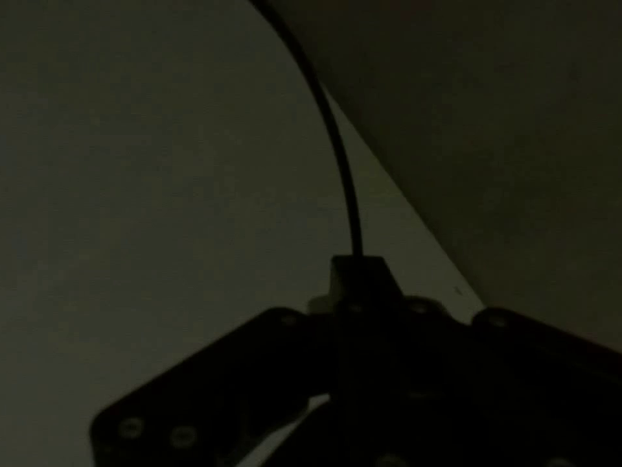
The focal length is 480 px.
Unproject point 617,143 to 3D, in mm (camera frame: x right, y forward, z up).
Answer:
(138, 226, 41)

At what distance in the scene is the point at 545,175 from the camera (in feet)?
0.759

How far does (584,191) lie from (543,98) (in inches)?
2.17

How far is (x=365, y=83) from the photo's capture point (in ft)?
0.661

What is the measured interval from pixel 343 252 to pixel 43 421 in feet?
0.696

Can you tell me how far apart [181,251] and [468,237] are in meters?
0.144

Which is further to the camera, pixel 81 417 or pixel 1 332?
pixel 81 417

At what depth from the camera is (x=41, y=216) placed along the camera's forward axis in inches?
8.31

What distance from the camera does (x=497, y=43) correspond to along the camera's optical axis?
198mm

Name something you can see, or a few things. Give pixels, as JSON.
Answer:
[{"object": "cable", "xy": [341, 156]}]

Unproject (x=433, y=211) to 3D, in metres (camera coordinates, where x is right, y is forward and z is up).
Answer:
(0.059, 0.236, 0.011)

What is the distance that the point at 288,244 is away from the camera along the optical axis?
0.762 ft

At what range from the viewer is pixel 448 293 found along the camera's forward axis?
256 mm

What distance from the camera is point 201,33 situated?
0.589 feet

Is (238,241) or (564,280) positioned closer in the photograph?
(238,241)

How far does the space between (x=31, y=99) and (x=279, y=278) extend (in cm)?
13.6

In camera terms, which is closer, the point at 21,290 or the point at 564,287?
the point at 21,290

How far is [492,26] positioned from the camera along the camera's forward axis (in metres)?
0.195
